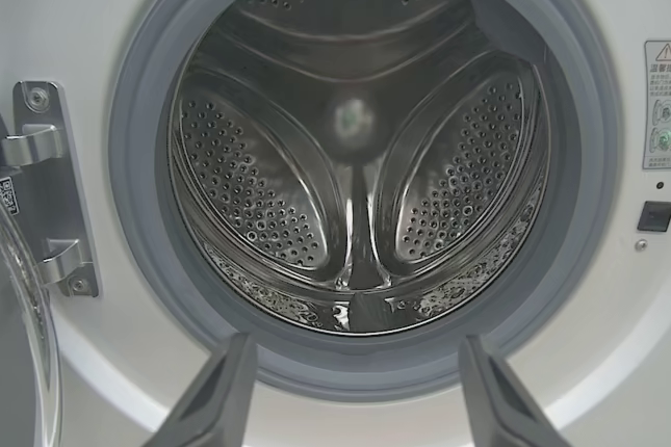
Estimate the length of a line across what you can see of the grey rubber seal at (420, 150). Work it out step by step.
Actual size ≈ 28.6 cm
Opposite edges: (107, 150), (619, 150)
Size in the image = 619 - 107 = 512 px
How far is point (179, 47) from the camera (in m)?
0.255
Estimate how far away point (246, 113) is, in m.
0.538
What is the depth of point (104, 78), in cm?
26.2
